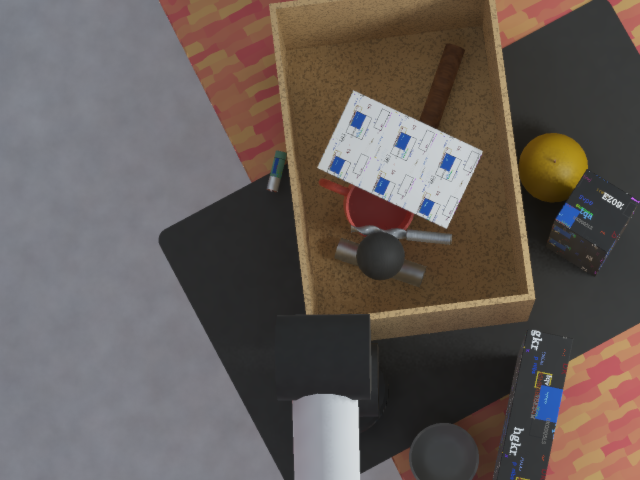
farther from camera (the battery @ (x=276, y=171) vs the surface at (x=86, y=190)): The surface at (x=86, y=190).
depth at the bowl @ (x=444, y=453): 9.8 feet.
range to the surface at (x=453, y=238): 9.9 feet.
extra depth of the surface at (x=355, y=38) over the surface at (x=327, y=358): 2.1 feet.
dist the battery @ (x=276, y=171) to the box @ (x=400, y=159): 0.8 feet.
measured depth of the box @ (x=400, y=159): 9.3 feet.
